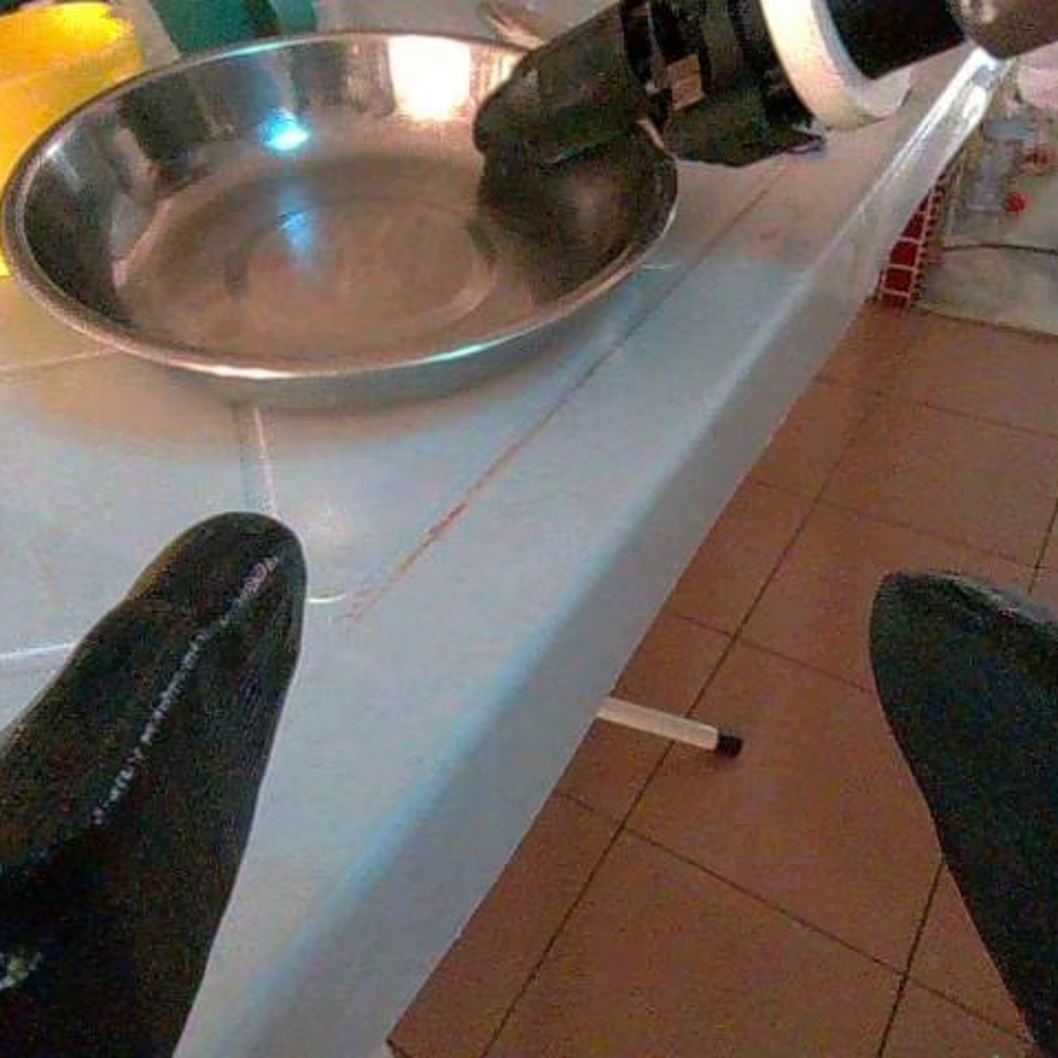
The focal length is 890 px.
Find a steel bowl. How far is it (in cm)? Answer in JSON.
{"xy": [274, 219], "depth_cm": 28.6}
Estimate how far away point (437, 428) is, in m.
0.203
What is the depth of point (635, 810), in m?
0.936
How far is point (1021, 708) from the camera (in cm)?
7.6
